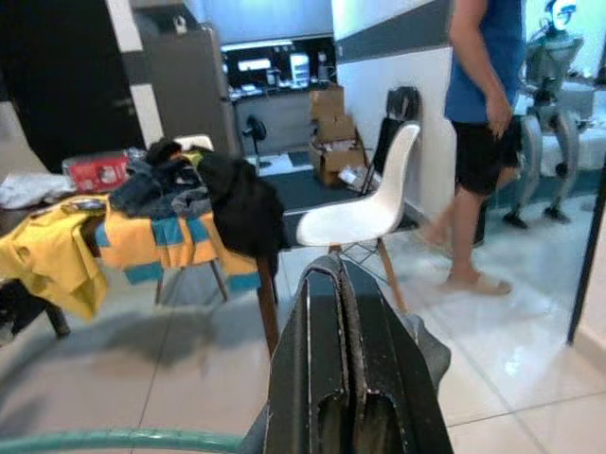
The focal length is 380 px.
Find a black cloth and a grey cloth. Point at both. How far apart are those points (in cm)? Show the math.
Black cloth: at (247, 207), depth ≈ 94.6 cm
Grey cloth: at (192, 202), depth ≈ 93.2 cm
Difference in the image plane ≈ 13.2 cm
Depth difference = 94.6 − 93.2 = 1.4 cm
Distance = √(difference in the image plane² + depth difference²) = √(13.2² + 1.4²) = 13.3 cm
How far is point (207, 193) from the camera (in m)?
0.966
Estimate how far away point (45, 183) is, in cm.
119.3
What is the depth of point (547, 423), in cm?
98.4
